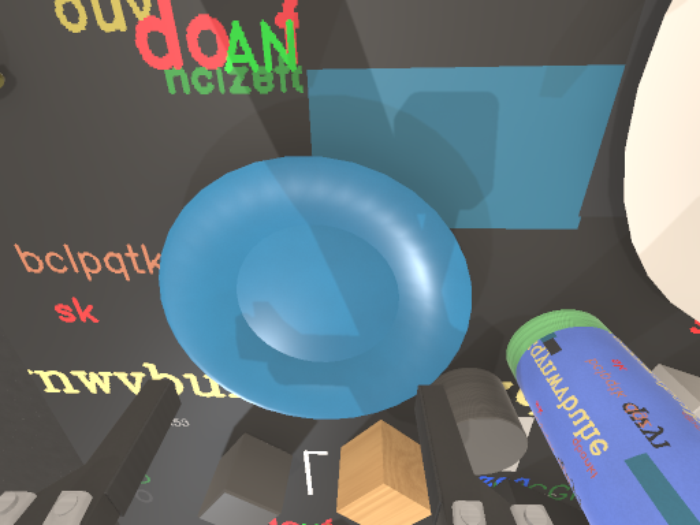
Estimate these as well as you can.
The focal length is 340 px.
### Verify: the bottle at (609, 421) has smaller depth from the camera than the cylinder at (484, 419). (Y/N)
Y

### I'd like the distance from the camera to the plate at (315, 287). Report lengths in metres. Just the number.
0.183

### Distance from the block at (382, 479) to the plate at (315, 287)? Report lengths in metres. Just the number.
0.121

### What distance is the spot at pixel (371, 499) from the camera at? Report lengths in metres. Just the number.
0.204

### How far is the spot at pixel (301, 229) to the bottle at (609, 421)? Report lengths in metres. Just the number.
0.151

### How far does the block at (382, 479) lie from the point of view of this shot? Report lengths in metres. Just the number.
0.199

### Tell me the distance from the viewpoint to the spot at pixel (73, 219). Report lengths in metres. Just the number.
0.175

